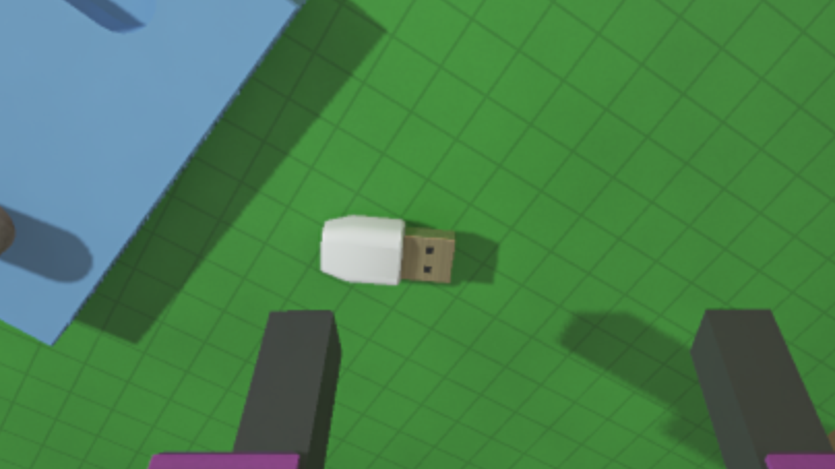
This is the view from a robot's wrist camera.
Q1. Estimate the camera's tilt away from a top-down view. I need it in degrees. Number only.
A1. 30

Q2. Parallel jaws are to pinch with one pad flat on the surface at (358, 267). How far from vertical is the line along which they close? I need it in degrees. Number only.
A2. 1

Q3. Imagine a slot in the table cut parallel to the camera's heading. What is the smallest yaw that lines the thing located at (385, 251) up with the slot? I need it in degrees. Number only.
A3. 88

